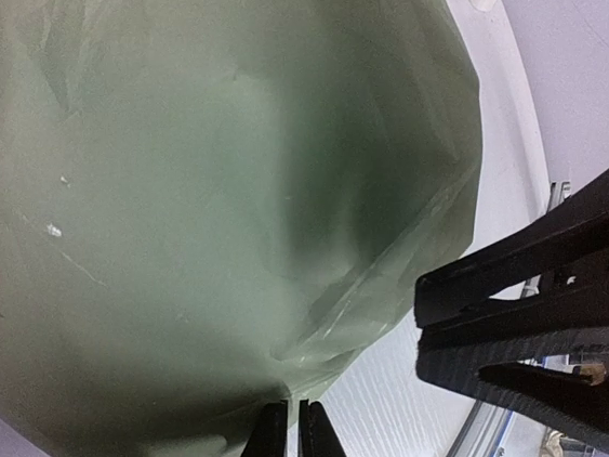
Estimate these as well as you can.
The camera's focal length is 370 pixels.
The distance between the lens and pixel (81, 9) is 7.7 centimeters.
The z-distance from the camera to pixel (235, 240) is 11.2 centimeters.
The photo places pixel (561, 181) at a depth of 54.0 centimeters.
